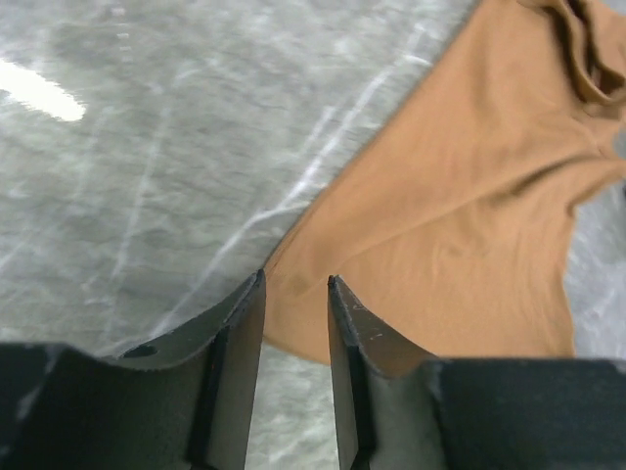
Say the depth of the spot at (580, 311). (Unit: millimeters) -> 498mm.
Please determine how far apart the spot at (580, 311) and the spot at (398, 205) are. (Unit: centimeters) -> About 40.2cm.
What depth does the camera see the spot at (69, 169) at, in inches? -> That's 5.8in.
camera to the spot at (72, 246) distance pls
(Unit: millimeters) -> It's 153mm away.
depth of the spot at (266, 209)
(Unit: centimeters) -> Somewhere near 20.2cm.
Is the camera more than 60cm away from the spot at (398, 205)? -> no
